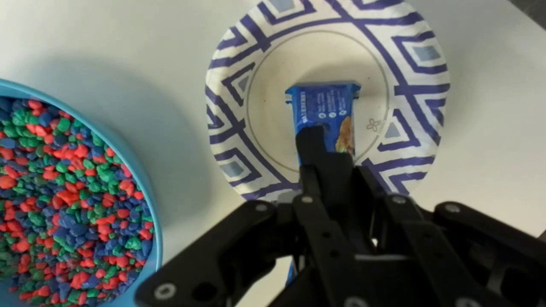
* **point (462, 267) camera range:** 8.2 centimeters
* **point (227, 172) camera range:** 20.7 centimeters
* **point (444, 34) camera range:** 20.6 centimeters
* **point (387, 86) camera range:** 20.6 centimeters
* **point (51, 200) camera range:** 20.3 centimeters
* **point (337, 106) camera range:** 18.7 centimeters
